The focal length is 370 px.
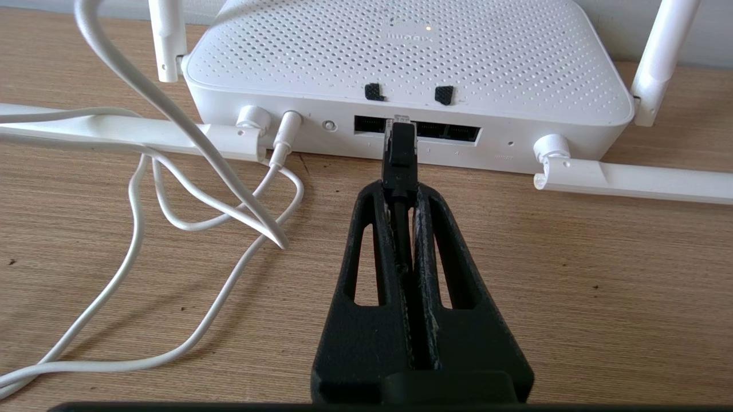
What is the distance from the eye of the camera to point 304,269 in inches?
5.65

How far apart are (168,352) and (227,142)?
78 millimetres

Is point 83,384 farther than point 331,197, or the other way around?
point 331,197

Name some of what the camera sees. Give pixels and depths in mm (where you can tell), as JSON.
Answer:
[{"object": "thin white cord", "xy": [187, 182]}, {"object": "thick black ethernet cable", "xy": [398, 151]}, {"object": "flat white rounded plastic router", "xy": [401, 57], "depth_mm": 167}, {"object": "slim white stick antenna", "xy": [630, 179], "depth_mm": 145}]

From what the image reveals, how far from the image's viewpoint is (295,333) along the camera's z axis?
0.129m

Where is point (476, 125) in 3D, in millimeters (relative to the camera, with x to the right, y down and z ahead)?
(46, -35, 155)

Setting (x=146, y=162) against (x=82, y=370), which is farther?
(x=146, y=162)

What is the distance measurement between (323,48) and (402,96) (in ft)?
0.148

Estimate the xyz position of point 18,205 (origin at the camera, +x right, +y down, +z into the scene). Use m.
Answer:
(-0.142, -0.001, 0.153)

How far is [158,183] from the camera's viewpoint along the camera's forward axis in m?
0.157

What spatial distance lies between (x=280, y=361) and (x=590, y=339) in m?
0.107

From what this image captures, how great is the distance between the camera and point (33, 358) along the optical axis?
0.400 feet

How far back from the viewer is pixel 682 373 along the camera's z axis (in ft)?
0.406

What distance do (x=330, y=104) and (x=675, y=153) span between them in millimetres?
179

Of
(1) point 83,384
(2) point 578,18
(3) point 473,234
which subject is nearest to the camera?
(1) point 83,384

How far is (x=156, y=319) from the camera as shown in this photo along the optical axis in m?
0.132

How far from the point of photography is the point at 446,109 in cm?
15.1

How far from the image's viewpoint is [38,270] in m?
0.139
